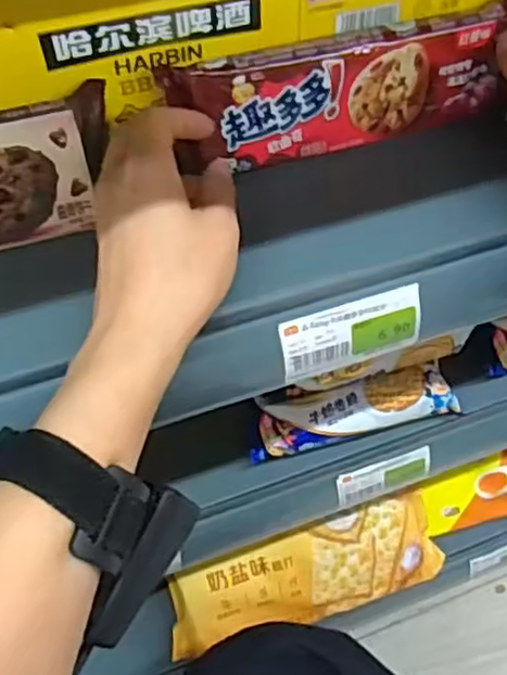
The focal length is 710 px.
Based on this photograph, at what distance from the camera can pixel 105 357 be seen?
28.6 centimetres

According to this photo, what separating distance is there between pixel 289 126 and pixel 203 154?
0.052m

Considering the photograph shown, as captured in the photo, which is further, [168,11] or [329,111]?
[329,111]

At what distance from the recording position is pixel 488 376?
595 millimetres

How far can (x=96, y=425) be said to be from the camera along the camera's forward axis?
272mm

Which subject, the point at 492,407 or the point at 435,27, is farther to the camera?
the point at 492,407

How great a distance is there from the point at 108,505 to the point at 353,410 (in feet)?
1.025

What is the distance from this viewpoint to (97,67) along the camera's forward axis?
0.372 meters

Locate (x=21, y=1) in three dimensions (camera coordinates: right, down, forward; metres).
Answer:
(-0.109, -0.159, 0.337)

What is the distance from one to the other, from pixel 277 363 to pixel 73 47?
191 millimetres

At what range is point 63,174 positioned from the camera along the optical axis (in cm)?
37.0

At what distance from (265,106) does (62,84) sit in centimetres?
10.7

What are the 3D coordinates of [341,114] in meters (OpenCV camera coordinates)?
(0.051, -0.130, 0.407)

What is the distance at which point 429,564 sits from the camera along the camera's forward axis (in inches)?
29.20

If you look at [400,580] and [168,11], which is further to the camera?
[400,580]

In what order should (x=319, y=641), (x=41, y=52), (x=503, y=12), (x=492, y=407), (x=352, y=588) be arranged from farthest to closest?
(x=352, y=588) → (x=492, y=407) → (x=319, y=641) → (x=503, y=12) → (x=41, y=52)

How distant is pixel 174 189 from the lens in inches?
12.75

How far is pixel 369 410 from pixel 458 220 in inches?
8.06

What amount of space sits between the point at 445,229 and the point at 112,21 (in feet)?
0.680

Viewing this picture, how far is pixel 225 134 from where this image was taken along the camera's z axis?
0.391m

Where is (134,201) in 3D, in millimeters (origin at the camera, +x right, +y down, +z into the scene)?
(-52, -61, 317)

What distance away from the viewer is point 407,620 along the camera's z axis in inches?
35.68

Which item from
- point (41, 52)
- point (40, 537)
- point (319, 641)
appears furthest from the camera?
point (319, 641)
